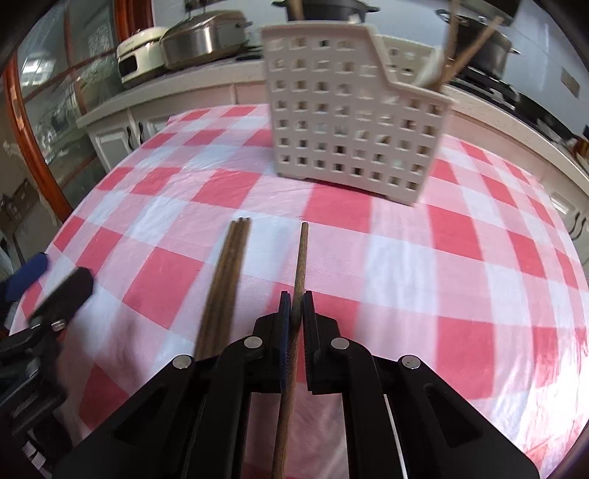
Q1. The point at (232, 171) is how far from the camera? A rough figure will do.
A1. The depth is 24 centimeters.

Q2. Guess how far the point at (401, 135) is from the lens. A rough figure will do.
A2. Roughly 15 centimeters from the viewpoint.

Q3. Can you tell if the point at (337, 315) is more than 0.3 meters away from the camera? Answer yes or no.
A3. no

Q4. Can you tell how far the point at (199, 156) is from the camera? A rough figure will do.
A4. Roughly 27 centimeters from the viewpoint.

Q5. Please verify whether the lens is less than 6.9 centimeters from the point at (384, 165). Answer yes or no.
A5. no

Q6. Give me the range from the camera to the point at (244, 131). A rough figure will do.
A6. Maybe 31 centimeters.

